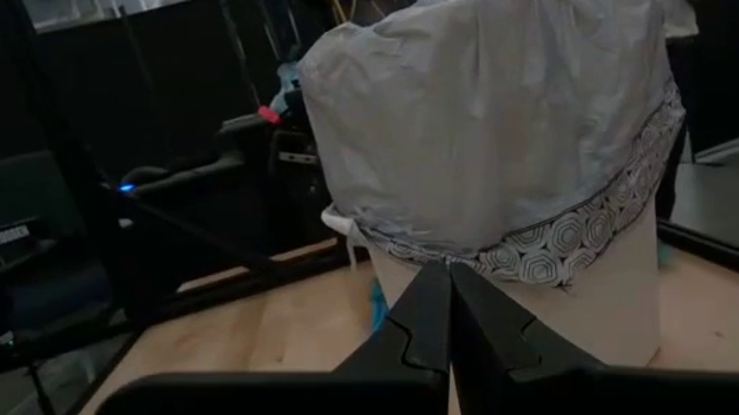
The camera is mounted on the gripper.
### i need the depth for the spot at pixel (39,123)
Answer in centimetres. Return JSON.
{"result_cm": 63.9}

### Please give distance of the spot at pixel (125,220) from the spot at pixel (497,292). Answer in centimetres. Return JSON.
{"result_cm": 76.2}

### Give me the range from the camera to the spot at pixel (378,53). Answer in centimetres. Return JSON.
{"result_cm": 23.1}

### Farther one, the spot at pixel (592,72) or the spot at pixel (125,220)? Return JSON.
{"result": "spot at pixel (125,220)"}

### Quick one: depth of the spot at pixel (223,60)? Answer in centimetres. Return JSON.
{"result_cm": 188.6}

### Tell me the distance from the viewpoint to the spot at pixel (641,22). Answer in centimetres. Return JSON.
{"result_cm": 21.3}

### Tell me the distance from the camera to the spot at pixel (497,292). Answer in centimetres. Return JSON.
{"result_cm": 8.3}

